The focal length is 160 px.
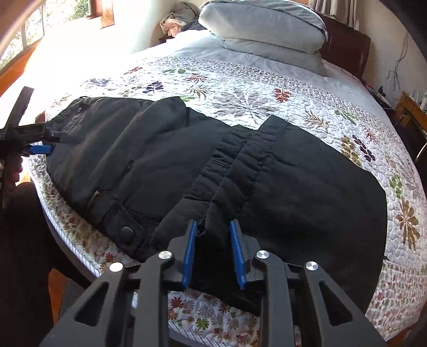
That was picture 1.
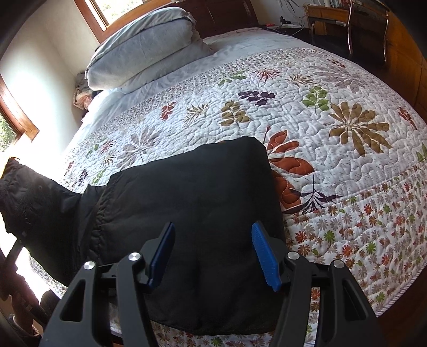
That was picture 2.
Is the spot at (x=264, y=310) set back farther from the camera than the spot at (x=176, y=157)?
No.
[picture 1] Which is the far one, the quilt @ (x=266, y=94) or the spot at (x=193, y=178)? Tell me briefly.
Farther: the quilt @ (x=266, y=94)
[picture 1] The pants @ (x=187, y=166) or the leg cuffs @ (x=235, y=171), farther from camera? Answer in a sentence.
That would be the pants.
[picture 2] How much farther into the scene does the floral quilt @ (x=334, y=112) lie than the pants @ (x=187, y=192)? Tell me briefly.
About 50 millimetres further away.
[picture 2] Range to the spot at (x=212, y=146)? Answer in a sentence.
It's about 192 millimetres away.
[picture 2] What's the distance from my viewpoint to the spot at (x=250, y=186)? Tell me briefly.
Maybe 155 millimetres.
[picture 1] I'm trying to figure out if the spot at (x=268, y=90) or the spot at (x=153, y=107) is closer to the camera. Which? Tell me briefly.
Should be the spot at (x=153, y=107).
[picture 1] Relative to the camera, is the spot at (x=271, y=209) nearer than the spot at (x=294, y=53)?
Yes.
